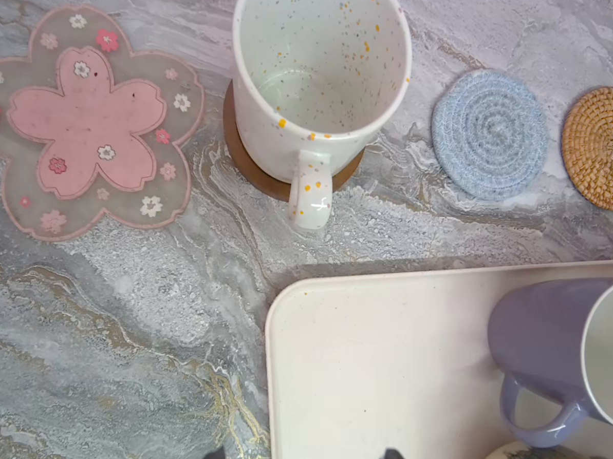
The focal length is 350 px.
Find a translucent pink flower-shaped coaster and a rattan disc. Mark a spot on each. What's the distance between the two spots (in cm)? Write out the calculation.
Translucent pink flower-shaped coaster: pixel (87, 113), depth ≈ 24.1 cm
Rattan disc: pixel (611, 136), depth ≈ 31.6 cm
Gap in the image plane ≈ 43.2 cm
Depth gap = 31.6 - 24.1 = 7.5 cm
Total distance = √(gap in the image plane² + depth gap²) = √(43.2² + 7.5²) = 43.8 cm
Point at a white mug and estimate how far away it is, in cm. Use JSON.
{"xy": [319, 23], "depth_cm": 20.8}
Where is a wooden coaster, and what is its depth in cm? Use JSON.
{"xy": [275, 188], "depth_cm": 25.3}
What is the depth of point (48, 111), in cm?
23.7
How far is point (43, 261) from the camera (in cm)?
23.4
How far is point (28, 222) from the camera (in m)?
0.231
